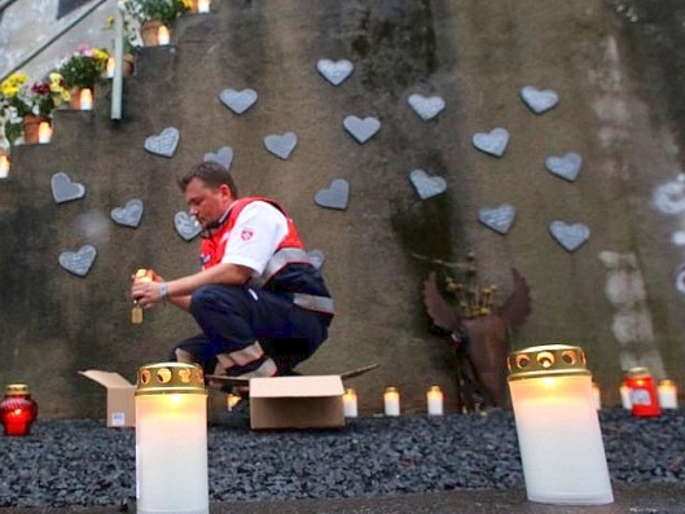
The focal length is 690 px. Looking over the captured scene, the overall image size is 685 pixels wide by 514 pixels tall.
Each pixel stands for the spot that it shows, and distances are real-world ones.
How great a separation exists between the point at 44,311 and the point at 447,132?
234cm

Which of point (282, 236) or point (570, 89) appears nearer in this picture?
point (282, 236)

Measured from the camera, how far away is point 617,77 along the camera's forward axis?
13.1 feet

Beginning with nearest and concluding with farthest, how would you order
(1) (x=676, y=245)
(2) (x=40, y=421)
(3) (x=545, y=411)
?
1. (3) (x=545, y=411)
2. (2) (x=40, y=421)
3. (1) (x=676, y=245)

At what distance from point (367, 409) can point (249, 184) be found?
1317mm

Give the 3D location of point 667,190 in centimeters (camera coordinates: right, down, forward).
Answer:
(172, -35, 381)

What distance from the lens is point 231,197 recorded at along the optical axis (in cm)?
262

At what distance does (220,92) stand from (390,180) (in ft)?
3.46

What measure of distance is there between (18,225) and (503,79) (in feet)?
9.09

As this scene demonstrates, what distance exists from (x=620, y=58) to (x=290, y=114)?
1904 millimetres

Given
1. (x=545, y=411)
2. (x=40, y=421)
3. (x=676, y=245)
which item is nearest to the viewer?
(x=545, y=411)

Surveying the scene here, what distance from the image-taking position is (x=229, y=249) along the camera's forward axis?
2.38 metres

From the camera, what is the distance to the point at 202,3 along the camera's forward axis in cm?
402

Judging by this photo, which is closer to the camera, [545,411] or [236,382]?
[545,411]

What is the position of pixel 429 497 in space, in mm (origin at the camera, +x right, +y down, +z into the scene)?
(155, 438, 1286)

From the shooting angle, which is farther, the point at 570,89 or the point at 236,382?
the point at 570,89

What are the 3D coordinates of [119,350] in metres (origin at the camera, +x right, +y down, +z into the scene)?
(-1.11, 0.46, 3.37)

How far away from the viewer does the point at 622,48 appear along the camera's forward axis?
4.05m

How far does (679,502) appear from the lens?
112cm

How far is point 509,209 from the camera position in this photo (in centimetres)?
377

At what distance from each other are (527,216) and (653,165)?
2.44 ft

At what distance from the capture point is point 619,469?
6.38 feet

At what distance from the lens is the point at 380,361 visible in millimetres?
3457
